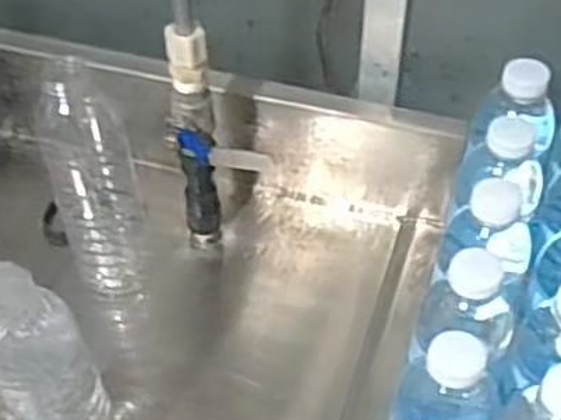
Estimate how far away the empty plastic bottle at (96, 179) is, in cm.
62.4
